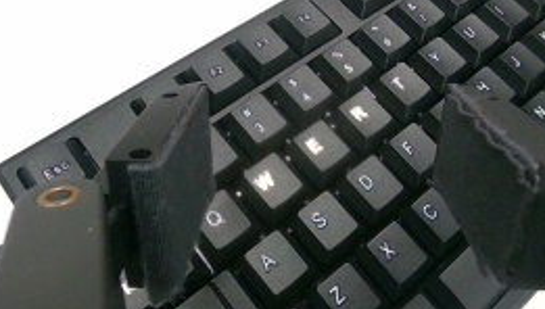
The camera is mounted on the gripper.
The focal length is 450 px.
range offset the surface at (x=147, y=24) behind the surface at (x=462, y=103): 0.101 meters
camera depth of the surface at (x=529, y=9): 0.170 meters
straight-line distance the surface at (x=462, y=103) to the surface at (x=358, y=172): 0.056 meters
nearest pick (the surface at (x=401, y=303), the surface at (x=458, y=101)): the surface at (x=458, y=101)
